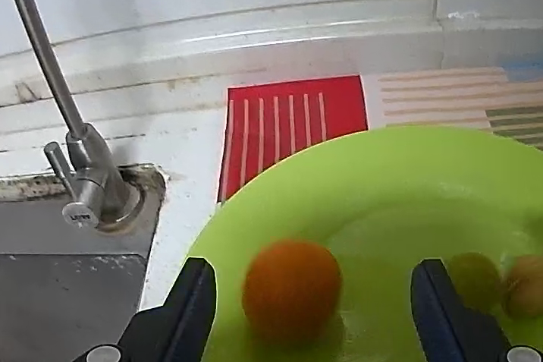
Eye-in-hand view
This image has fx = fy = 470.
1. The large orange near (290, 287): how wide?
About 3.6 cm.
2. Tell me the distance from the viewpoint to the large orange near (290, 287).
The depth is 16.2 cm.
